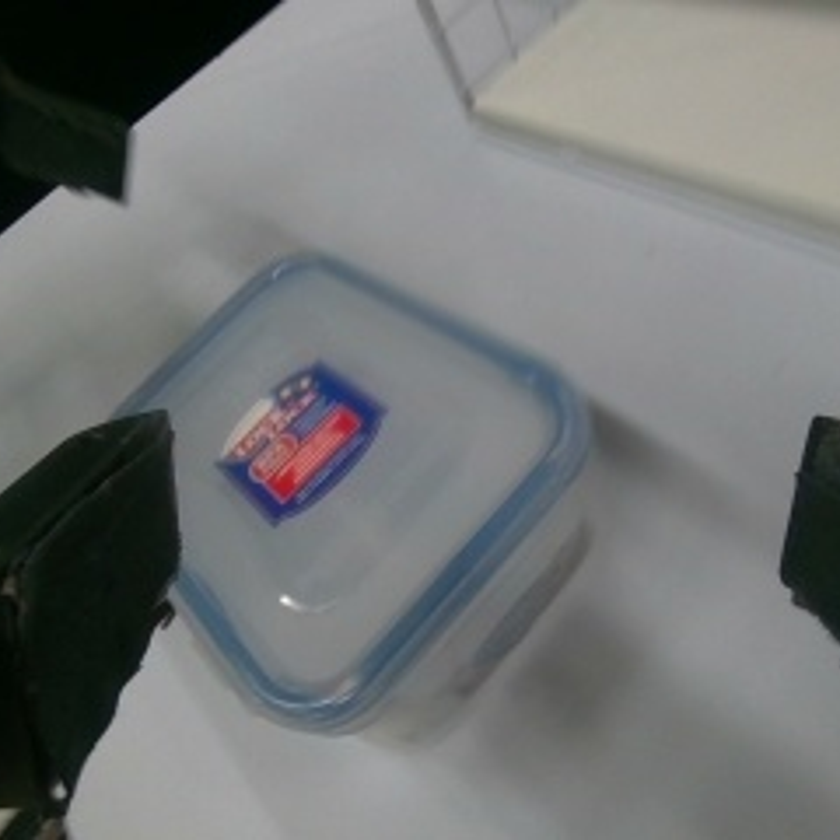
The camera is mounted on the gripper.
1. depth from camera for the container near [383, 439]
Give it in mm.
The camera is 169 mm from the container near [383, 439].
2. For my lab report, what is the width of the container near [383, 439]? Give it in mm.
I'd estimate 123 mm.
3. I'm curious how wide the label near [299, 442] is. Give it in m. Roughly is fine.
I'd put it at 0.04 m.
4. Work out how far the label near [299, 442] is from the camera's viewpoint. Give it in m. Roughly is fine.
0.18 m from the camera.
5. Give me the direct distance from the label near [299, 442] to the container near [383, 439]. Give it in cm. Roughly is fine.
My estimate is 2 cm.
